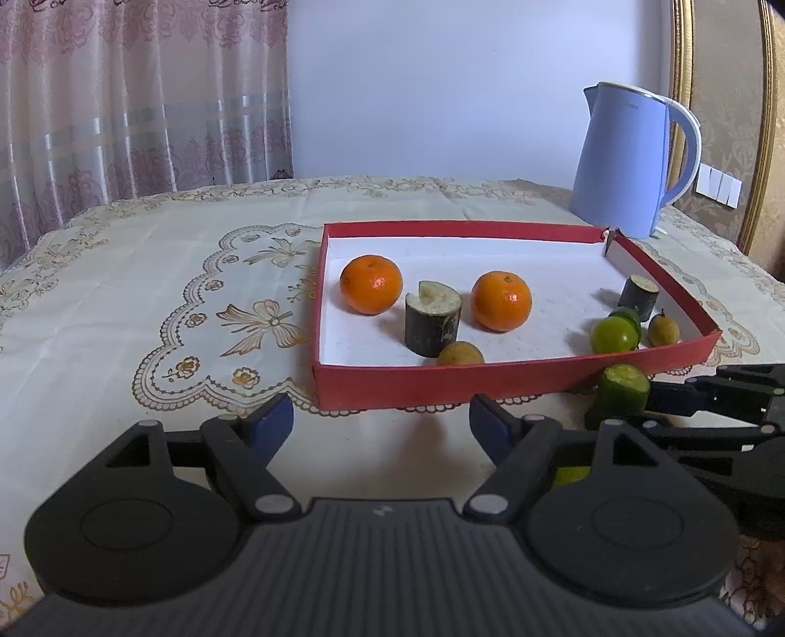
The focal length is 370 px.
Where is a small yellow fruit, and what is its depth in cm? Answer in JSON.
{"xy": [459, 352], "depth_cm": 19.4}
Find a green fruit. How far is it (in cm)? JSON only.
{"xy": [614, 334], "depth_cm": 20.5}
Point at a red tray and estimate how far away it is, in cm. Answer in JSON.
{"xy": [543, 341], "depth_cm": 24.0}
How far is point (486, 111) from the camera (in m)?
0.970
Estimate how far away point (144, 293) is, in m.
0.280
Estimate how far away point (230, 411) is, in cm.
18.2
